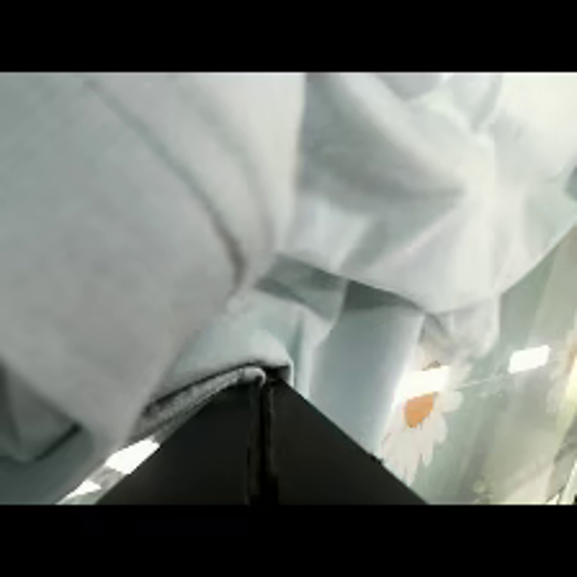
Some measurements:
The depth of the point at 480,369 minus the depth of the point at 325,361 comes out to 14.2 cm.
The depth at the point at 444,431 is 37.4 cm.
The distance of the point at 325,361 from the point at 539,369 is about 31.5 cm.
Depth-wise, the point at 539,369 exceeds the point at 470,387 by 10.8 cm.
